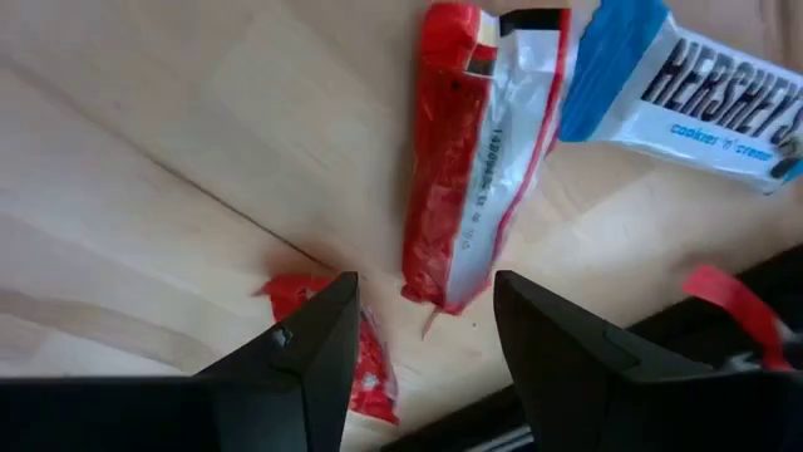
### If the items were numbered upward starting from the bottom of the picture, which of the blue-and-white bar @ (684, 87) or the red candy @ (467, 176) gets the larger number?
the blue-and-white bar

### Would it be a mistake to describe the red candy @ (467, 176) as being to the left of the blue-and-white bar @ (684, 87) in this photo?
no

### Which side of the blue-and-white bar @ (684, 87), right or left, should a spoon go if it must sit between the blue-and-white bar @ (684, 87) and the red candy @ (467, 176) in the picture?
left

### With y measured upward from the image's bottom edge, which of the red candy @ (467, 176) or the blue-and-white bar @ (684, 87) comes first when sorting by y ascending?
the red candy

